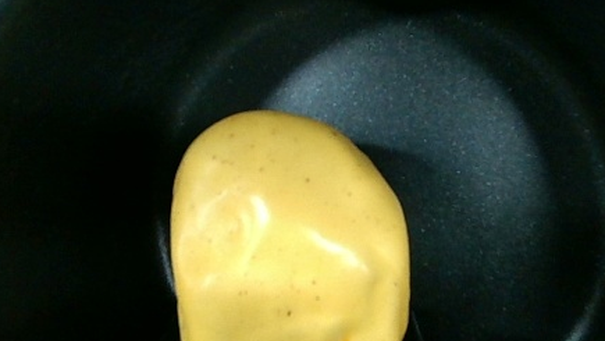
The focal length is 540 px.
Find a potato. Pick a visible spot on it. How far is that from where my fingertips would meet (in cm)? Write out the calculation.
Where the fingertips would meet: pixel (294, 337), depth ≈ 16.4 cm
Potato: pixel (291, 258), depth ≈ 12.2 cm
Ahead = object depth − fingertip depth = 12.2 − 16.4 = -4.2 cm
Right of the fingertips ≈ 0.2 cm
Down from the fingertips ≈ -3.3 cm
Straight-line distance = √(ahead² + right² + down²) = √((-4.2)² + 0.2² + (-3.3)²) = 5.3 cm
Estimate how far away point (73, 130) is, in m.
0.142
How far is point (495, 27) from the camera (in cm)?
15.9
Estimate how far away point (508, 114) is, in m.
0.163
